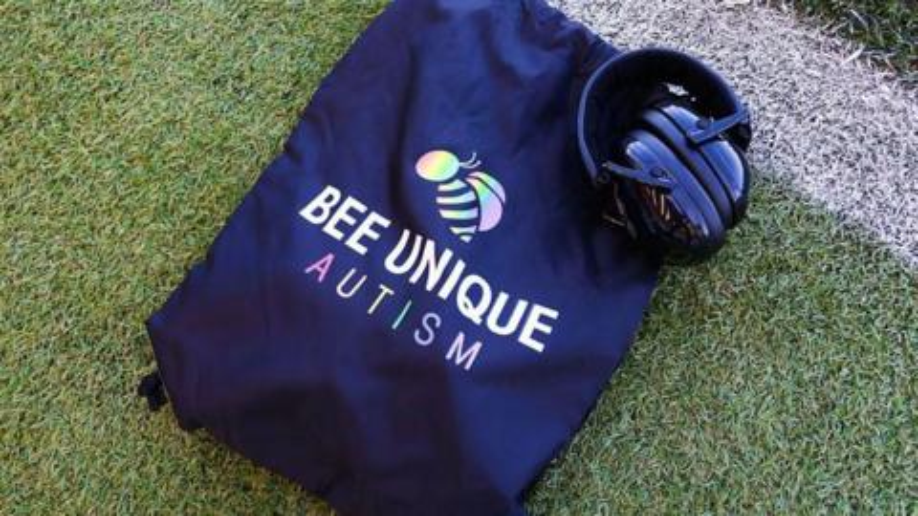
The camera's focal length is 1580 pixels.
Input: How long is the ear defender cup at 677,199 at its longest point?
Output: about 102 millimetres
